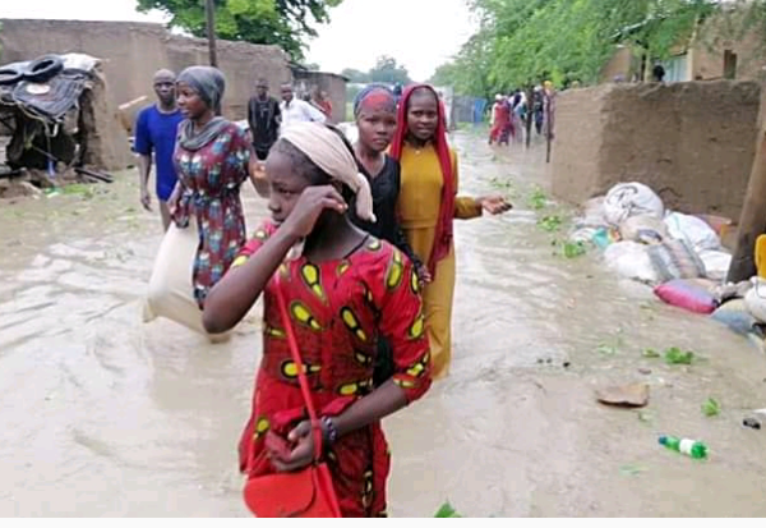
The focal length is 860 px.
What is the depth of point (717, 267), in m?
7.055
